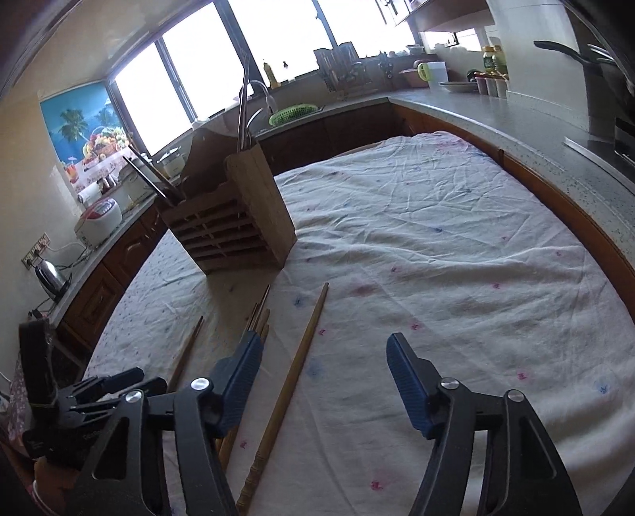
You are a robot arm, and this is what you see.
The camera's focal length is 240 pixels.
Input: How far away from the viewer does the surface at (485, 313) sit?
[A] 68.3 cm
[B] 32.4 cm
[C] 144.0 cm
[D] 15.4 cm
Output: D
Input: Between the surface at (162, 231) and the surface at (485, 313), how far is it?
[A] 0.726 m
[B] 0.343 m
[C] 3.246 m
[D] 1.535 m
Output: D
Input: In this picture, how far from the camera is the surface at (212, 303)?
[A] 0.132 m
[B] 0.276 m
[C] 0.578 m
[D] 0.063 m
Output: B
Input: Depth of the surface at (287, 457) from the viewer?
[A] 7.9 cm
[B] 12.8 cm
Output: B
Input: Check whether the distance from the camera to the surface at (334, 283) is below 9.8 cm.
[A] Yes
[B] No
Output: B
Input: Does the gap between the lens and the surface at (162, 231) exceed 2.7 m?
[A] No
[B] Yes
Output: A
